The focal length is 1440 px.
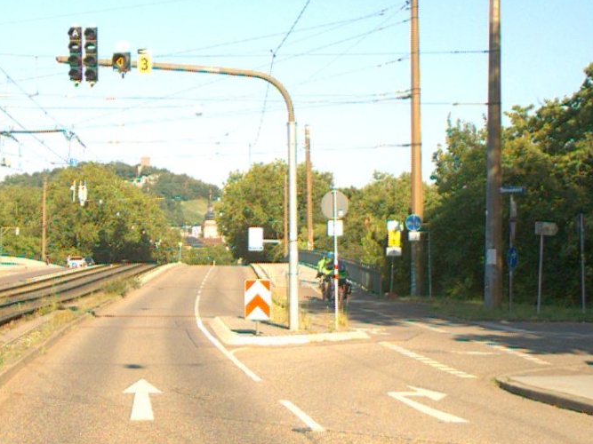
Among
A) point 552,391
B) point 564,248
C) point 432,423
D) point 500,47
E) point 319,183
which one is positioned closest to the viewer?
point 432,423

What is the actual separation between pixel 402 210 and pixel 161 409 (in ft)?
143

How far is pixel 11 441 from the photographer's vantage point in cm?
1200

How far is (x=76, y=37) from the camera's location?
1173 inches

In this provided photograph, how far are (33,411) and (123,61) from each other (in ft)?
53.3

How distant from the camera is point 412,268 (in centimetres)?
5714

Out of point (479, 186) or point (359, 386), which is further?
point (479, 186)

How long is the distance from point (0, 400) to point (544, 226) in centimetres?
2952

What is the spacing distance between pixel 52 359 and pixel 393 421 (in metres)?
9.50

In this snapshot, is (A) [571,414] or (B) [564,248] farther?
(B) [564,248]

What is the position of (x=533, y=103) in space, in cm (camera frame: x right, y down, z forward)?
(956, -457, 5967)

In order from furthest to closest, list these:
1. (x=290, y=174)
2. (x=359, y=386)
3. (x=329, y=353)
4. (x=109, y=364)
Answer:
(x=290, y=174)
(x=329, y=353)
(x=109, y=364)
(x=359, y=386)

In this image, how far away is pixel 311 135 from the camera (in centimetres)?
2864

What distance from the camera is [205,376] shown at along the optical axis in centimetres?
1945

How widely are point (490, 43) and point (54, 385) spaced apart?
2919 centimetres

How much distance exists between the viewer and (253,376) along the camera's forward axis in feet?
64.4

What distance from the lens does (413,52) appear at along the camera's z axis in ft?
188

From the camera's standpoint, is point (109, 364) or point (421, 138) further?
point (421, 138)

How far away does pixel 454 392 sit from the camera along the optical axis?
17.7 m

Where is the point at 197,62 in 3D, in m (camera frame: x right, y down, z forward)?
(-2.11, -3.22, 30.44)

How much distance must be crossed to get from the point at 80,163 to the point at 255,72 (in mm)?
37543

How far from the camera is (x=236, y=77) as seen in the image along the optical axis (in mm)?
30928

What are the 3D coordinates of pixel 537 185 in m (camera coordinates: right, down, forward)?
(8.26, -1.20, 50.78)
